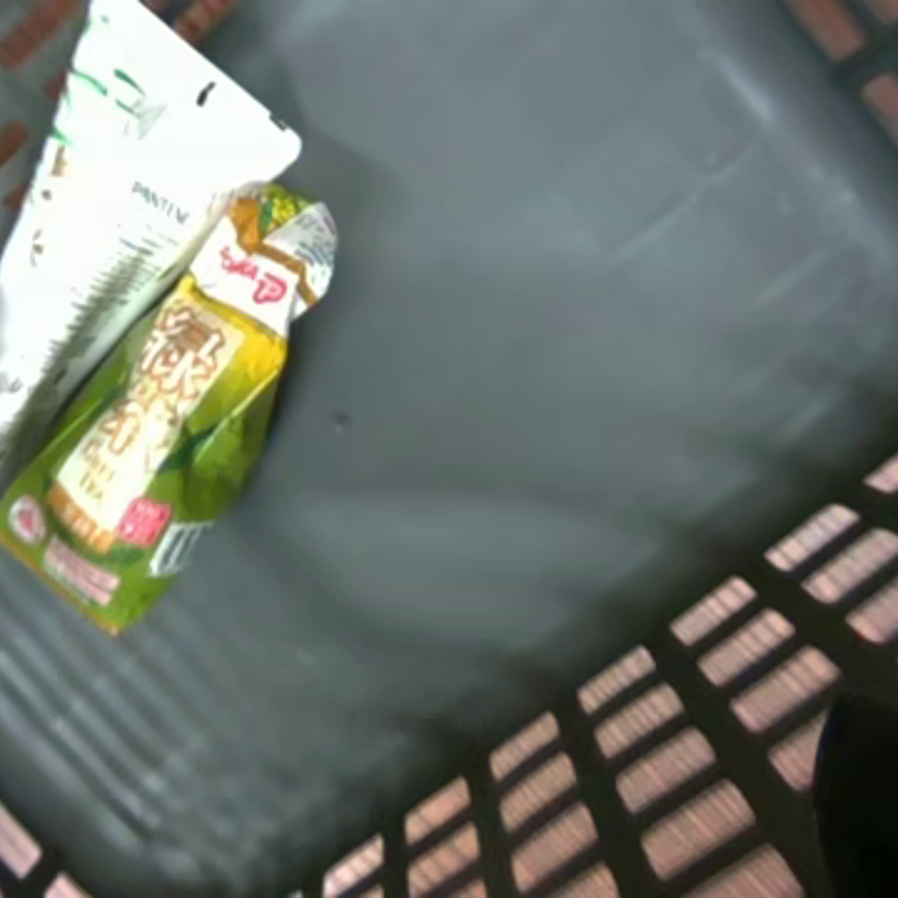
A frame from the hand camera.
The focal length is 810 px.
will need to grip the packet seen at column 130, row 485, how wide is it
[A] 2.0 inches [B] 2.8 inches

[A]

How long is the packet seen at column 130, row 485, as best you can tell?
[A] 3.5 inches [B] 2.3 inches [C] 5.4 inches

[C]

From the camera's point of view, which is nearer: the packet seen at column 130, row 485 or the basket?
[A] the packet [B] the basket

[A]

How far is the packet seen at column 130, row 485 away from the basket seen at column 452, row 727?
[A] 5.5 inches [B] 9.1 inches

[A]

